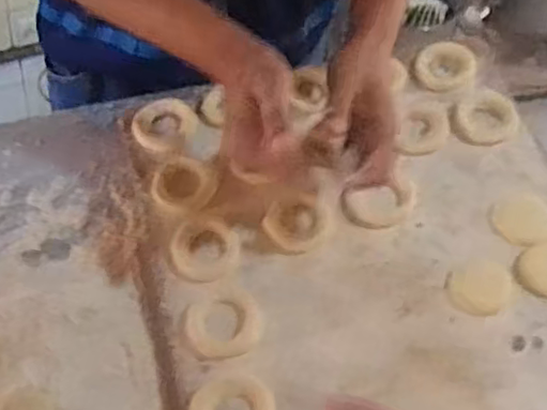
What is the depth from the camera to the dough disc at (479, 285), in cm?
60.0
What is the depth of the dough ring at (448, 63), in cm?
73.3
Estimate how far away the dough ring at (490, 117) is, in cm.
69.9
